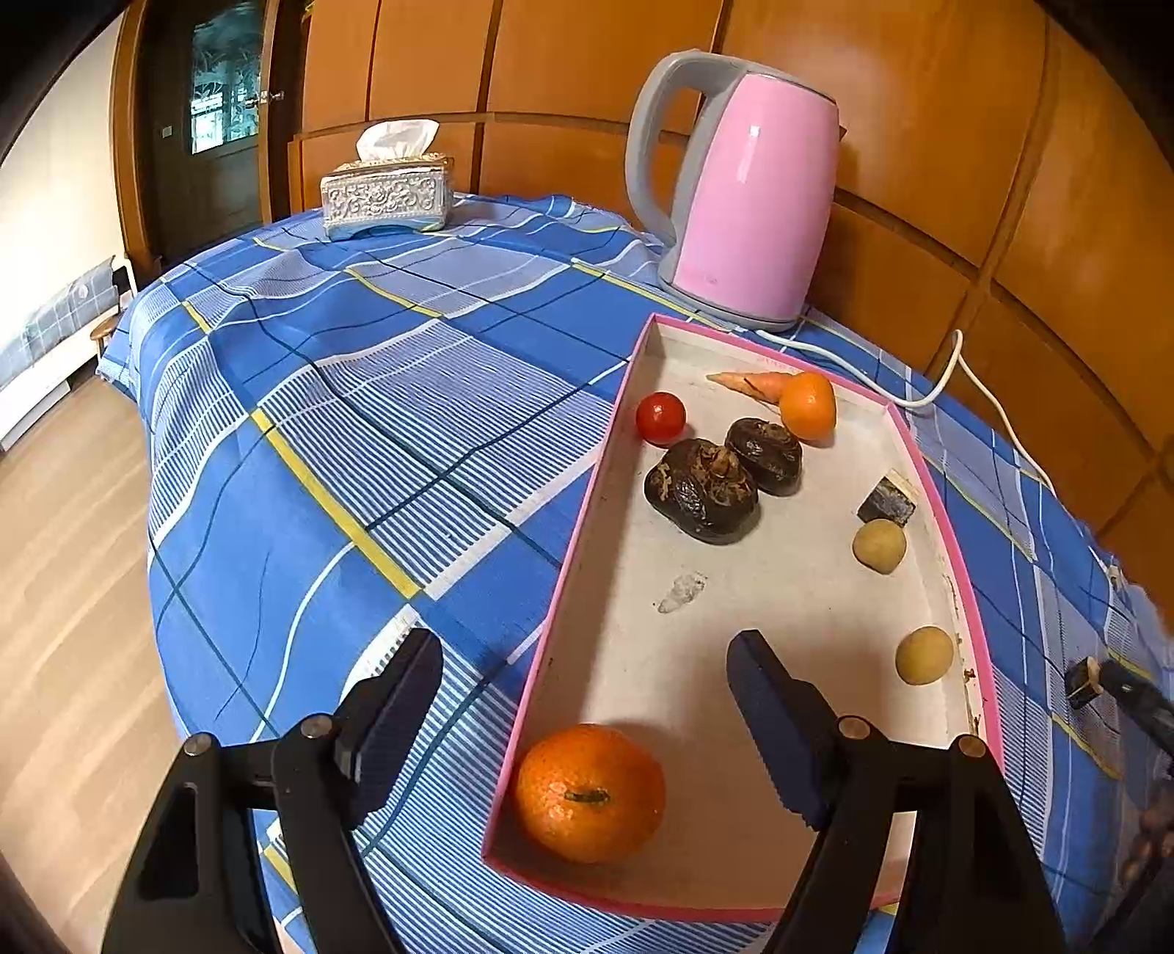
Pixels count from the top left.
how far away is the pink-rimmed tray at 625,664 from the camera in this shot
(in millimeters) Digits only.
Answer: 147
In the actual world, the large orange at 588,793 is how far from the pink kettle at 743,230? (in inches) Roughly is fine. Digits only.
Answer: 15
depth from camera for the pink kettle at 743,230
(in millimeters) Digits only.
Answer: 296
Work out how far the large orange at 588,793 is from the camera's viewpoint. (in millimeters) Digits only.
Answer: 86
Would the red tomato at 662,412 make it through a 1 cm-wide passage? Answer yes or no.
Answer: no
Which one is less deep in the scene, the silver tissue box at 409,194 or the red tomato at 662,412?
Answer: red tomato
